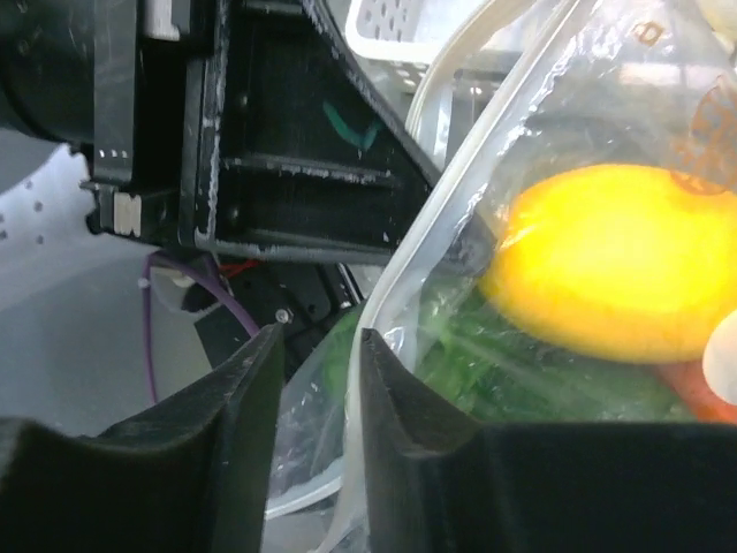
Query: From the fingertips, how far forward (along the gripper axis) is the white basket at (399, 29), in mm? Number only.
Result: 254
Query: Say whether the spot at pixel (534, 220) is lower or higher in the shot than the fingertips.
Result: higher
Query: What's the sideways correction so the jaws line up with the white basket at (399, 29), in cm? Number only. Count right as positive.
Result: +4.5
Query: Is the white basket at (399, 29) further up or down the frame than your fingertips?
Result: up
